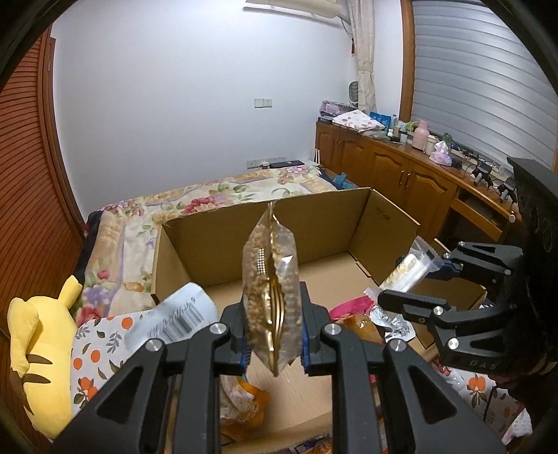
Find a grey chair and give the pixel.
This image doesn't seem to have a grey chair in it.

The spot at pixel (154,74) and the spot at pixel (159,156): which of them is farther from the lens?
the spot at pixel (159,156)

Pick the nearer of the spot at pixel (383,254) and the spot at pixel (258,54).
the spot at pixel (383,254)

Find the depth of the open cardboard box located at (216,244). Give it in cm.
~27.0 cm

